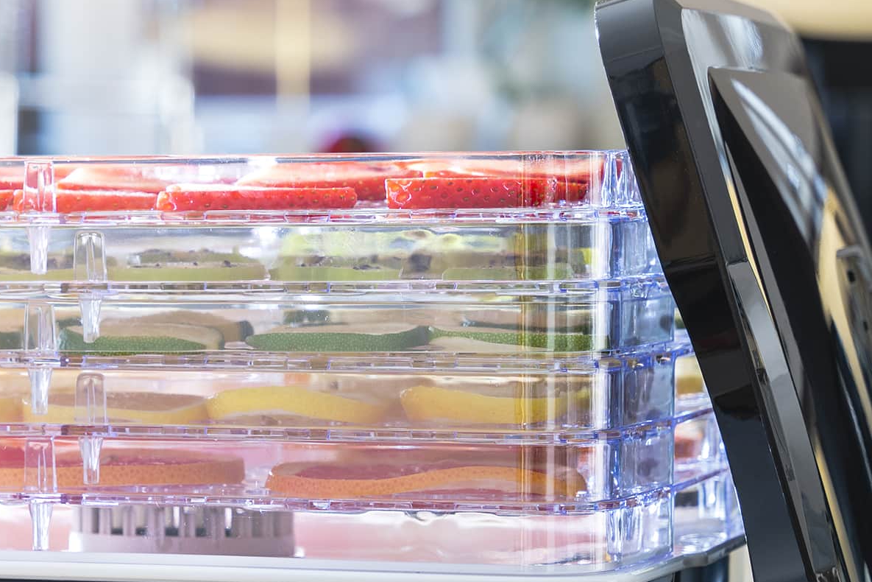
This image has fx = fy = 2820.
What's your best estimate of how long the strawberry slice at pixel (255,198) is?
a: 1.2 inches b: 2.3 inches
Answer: b
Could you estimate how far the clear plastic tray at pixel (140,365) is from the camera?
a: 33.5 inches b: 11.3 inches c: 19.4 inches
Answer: a
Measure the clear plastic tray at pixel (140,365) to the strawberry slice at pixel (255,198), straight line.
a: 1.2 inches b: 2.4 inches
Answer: b
